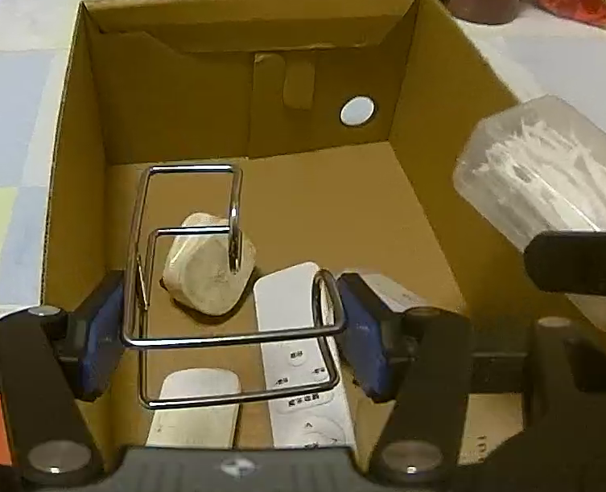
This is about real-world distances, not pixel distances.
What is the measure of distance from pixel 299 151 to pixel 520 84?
0.772 ft

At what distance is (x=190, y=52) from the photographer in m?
0.342

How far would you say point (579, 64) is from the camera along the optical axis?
21.62 inches

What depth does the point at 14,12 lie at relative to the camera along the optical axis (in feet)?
1.701

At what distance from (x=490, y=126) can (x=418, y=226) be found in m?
0.194

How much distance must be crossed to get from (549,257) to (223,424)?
0.169 meters

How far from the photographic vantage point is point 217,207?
0.388 meters

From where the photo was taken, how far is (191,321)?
33.2 cm

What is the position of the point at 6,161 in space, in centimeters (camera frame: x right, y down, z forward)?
(-21.3, -5.6, 39.3)

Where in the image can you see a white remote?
[301,376]

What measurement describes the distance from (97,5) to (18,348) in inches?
10.81

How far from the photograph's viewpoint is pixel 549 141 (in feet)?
0.660

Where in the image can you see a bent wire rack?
(236, 339)

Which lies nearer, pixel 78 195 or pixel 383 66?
pixel 78 195

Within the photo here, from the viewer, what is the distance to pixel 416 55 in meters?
0.371

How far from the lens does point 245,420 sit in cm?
29.8

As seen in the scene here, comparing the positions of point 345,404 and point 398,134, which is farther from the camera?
point 398,134

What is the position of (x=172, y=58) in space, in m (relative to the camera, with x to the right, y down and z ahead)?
(-0.078, -0.112, 0.343)

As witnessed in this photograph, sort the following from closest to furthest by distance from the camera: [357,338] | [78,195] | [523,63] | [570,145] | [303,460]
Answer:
[303,460] < [357,338] < [570,145] < [78,195] < [523,63]

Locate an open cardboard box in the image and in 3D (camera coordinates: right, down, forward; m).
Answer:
(462, 79), at (0.091, -0.091, 0.322)
